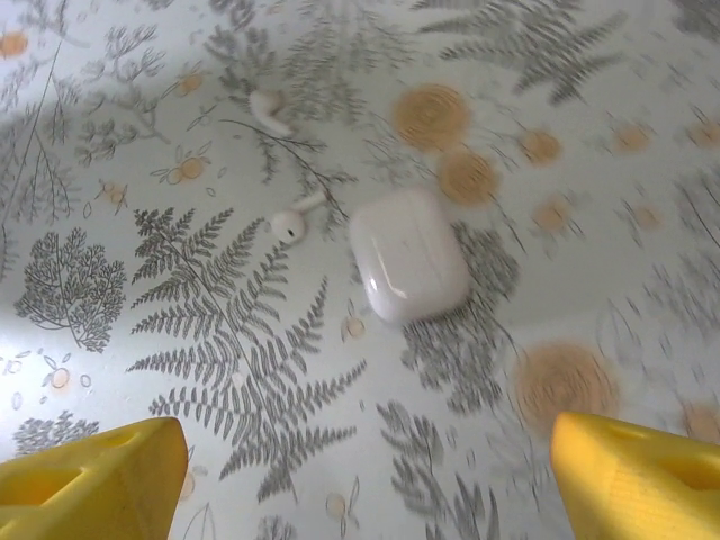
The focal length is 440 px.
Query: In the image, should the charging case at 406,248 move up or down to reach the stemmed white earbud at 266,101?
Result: Up.
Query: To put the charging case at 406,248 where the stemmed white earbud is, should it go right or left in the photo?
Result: Left.
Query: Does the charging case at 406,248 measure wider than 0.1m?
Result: No.
